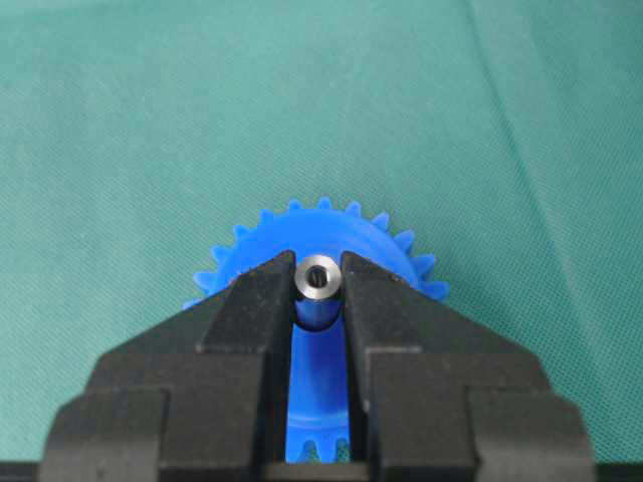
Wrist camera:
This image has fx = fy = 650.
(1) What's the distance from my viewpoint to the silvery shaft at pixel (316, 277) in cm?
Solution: 16.0
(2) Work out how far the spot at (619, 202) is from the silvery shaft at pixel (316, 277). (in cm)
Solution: 13.0
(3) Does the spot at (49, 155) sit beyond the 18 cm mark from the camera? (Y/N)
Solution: Y.
